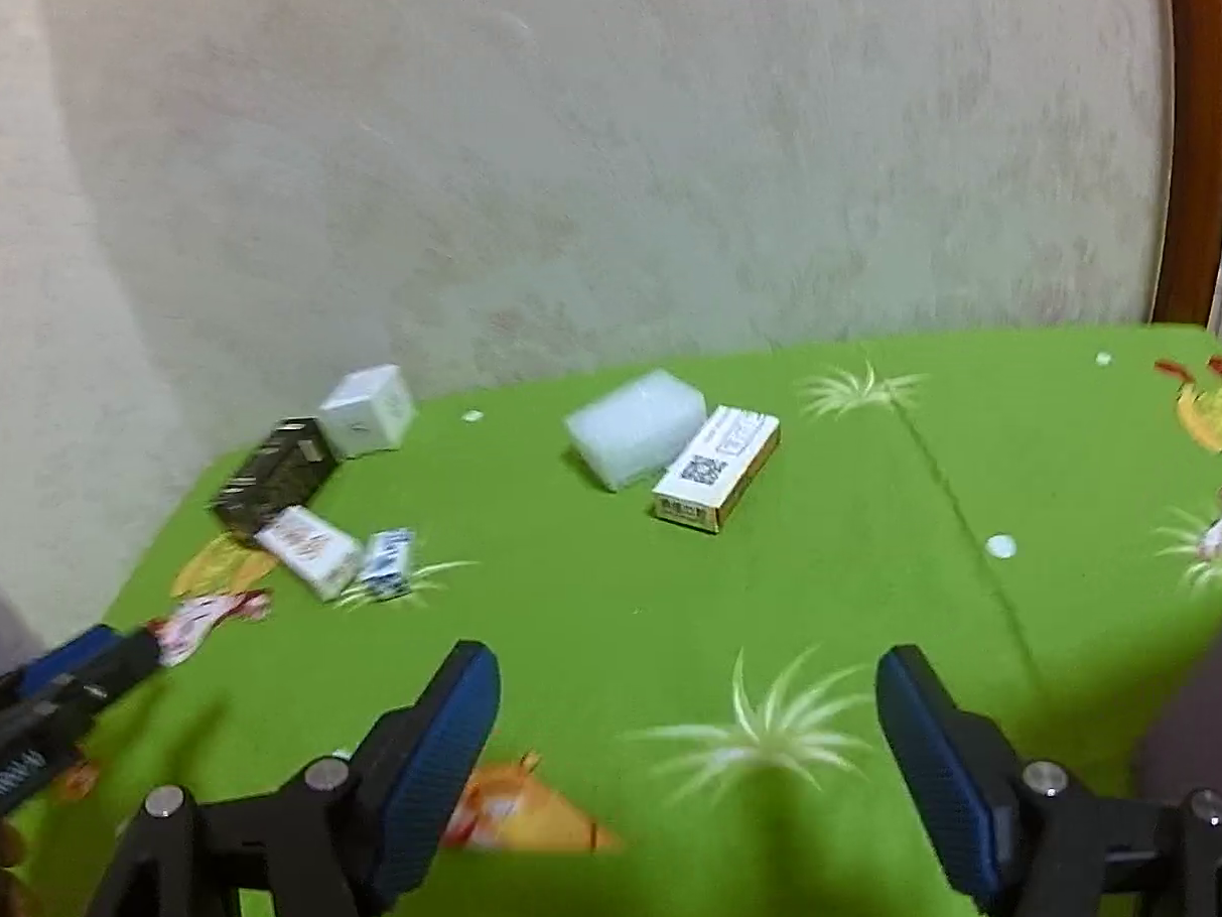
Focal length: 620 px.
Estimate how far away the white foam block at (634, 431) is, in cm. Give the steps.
Actual span ~ 6.1 cm
Edges: (585, 458), (701, 396)
Span in the image = sqrt((701 - 585)**2 + (458 - 396)**2) = 132 px
Distance from the camera = focal length * actual span / span in the image = 620 * 6.1 / 132 = 28.7 cm
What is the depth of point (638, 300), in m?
0.357
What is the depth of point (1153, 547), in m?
0.203
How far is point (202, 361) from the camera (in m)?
0.360
